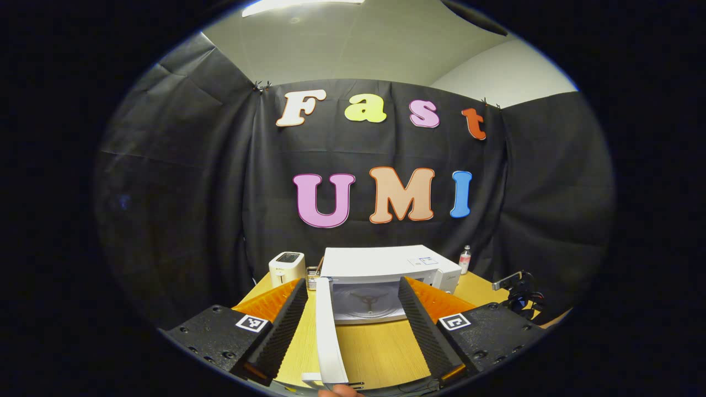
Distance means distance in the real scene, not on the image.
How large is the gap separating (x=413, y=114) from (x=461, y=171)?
490 millimetres

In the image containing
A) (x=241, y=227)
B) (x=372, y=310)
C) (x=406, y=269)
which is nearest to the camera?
(x=406, y=269)

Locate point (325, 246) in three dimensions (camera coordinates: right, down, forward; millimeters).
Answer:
(-146, 268, 916)

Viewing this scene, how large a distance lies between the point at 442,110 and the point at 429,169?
0.51m

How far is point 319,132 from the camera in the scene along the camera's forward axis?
905 mm

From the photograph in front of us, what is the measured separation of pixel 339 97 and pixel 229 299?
4.933 ft

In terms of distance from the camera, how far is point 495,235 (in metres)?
0.95

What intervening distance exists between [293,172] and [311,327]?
0.83m

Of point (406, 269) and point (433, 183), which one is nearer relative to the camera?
point (406, 269)

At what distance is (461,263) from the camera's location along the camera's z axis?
0.78 meters

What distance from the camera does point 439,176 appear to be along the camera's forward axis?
0.92 m

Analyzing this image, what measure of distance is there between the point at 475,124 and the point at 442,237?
0.94 meters

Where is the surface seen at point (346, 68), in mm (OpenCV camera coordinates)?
(-55, -1351, 1135)

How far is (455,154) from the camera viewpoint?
36.45 inches

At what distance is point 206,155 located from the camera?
0.59m

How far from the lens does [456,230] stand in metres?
0.94

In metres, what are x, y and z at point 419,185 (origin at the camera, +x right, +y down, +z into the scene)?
(0.366, -0.105, 0.909)

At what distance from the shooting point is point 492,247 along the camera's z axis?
3.114ft

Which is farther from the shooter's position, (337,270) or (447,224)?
(447,224)

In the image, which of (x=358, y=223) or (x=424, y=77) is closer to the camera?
(x=358, y=223)

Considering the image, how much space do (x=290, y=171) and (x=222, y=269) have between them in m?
0.72

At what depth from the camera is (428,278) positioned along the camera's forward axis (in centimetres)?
44.9

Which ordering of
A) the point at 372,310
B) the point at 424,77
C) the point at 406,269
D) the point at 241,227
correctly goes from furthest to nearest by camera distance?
the point at 424,77 > the point at 241,227 > the point at 372,310 > the point at 406,269
